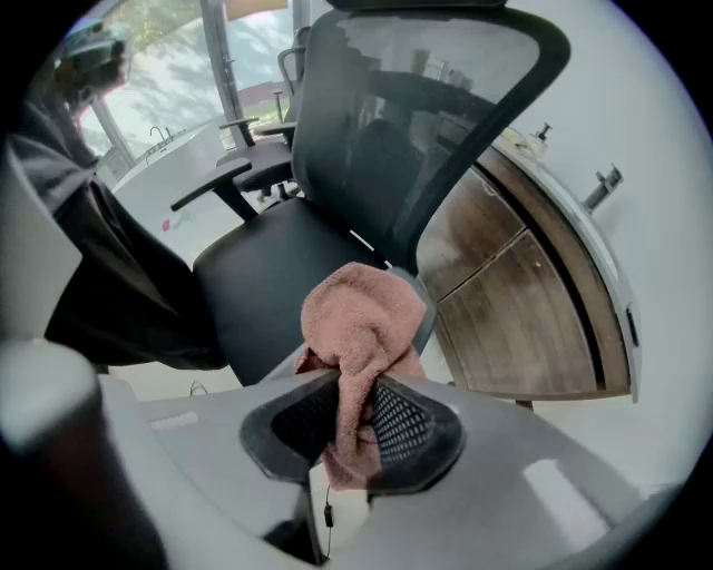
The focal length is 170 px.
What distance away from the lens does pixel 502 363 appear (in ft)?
1.175

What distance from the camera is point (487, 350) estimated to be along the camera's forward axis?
41.6 cm

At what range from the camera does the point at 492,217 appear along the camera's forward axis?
0.333 meters

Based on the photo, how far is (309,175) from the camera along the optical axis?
1.382 feet

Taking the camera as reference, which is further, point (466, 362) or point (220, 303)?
point (466, 362)

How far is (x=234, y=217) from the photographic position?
1108 millimetres

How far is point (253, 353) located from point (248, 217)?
1.450 feet

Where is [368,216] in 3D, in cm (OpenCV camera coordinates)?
(2.4, -15.2, 36.3)

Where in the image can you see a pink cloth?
(363, 317)

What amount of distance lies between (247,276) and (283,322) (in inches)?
6.71

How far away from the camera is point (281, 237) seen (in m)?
0.466

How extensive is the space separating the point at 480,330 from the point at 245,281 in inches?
27.24

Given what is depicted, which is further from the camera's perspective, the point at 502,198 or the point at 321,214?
the point at 321,214

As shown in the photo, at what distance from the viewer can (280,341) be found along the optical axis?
0.337 m

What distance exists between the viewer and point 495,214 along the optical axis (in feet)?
1.063

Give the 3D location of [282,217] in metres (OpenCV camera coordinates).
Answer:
(-0.247, -0.217, 0.503)

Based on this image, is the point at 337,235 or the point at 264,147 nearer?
the point at 337,235

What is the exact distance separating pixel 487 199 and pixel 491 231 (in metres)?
0.080
